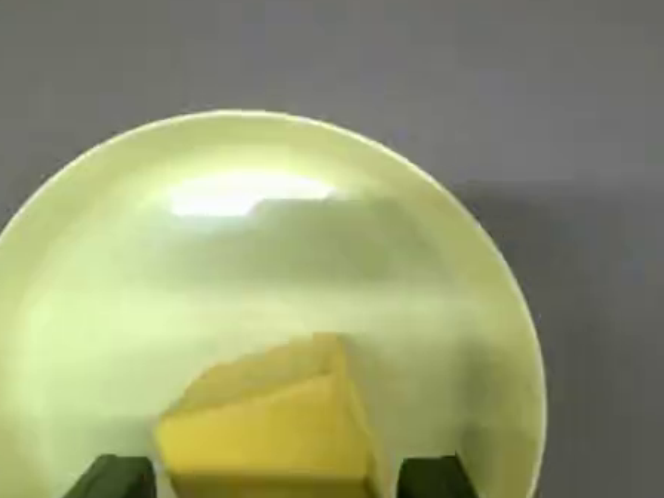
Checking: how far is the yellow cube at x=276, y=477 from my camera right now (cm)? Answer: 13.9 centimetres.
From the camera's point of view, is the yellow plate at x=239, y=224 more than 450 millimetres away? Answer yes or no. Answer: No.
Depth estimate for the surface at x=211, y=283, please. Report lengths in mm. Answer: 183 millimetres.
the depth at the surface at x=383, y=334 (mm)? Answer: 180 millimetres.
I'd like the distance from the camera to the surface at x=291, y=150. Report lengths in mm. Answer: 176 millimetres.
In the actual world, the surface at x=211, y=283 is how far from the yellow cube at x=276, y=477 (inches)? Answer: 2.7 inches.
